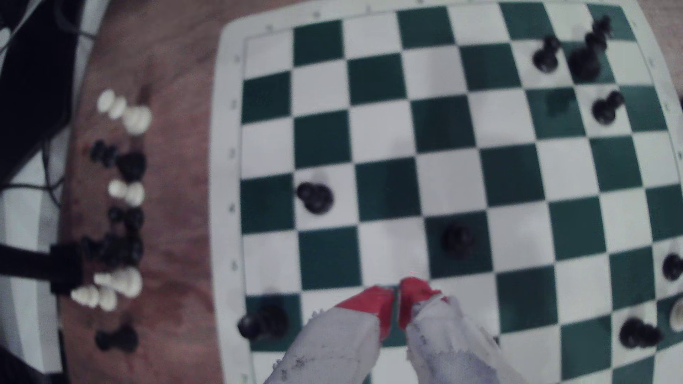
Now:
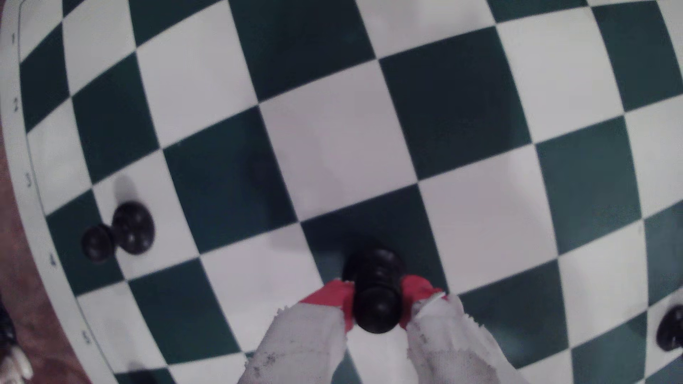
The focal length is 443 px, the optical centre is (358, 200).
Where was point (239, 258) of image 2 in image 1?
[383, 229]
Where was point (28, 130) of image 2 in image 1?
[243, 124]
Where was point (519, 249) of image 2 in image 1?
[533, 253]
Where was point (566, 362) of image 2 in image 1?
[556, 333]
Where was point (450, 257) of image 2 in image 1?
[496, 249]
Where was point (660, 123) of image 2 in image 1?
[624, 199]
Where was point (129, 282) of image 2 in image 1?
[299, 231]
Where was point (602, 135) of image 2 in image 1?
[586, 200]
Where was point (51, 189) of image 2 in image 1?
[254, 164]
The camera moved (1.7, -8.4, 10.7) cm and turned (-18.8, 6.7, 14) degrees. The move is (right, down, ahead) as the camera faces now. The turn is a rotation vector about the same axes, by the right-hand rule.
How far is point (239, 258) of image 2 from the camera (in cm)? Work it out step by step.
Match in image 1: (383, 229)
Lens distortion: small
Corrected for the turn = (383, 229) rotated by (18.8, -6.7, -14) degrees = (319, 81)
Shift in y = 81 − 258 = -177 px
Pixels from centre = 81 − 200 = -119 px
Depth = (focal length × move down − pixels from centre × move ahead) ÷ shift = (443 × (-8.4) − (-119) × 10.7) ÷ (-177) = (-3721.2 − (-1273.3)) ÷ (-177) = -2447.9 ÷ (-177) = 13.8 cm
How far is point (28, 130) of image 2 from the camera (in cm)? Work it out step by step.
Match in image 1: (243, 124)
Lens distortion: too large to triangulate
Estimated depth ≈ 13.6 cm
